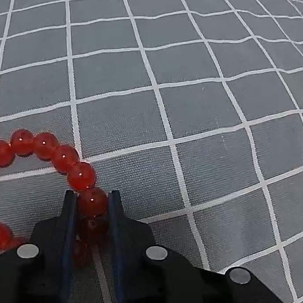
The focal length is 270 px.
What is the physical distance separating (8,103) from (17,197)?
5.8cm

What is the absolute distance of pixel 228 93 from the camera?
6.62 inches

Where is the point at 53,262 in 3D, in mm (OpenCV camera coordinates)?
(-27, 33, 72)

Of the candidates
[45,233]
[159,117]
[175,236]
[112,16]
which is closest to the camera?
[45,233]

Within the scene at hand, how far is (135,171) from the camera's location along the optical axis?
0.448ft

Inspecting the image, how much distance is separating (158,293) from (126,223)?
3.2cm

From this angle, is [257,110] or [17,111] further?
[257,110]

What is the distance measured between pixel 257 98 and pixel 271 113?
0.044 feet

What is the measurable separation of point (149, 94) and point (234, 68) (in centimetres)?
6.8

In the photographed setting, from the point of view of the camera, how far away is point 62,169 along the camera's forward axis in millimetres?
129

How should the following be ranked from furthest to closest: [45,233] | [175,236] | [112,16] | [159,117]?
[112,16], [159,117], [175,236], [45,233]

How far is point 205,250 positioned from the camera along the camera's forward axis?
0.418ft

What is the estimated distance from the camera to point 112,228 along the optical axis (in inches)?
3.68

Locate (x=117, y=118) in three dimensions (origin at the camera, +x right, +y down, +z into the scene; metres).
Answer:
(-0.018, -0.018, 0.148)

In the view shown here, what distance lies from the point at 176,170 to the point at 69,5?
0.158 meters

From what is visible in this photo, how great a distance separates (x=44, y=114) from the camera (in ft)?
0.467

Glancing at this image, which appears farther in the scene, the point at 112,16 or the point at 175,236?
the point at 112,16

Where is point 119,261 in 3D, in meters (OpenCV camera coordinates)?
(-0.008, 0.034, 0.078)

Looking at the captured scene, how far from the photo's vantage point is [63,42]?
17.0cm

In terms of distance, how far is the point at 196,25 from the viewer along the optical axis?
0.197 m

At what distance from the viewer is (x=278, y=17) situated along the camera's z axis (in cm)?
23.0

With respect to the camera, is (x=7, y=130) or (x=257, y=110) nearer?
(x=7, y=130)

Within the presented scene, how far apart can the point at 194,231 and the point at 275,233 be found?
49 mm
